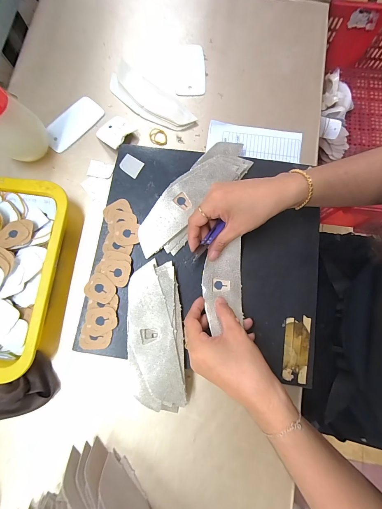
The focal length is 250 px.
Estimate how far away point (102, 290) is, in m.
0.33
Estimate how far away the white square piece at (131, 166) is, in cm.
36.7
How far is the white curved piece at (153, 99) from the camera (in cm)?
41.3
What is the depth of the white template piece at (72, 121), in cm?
40.6
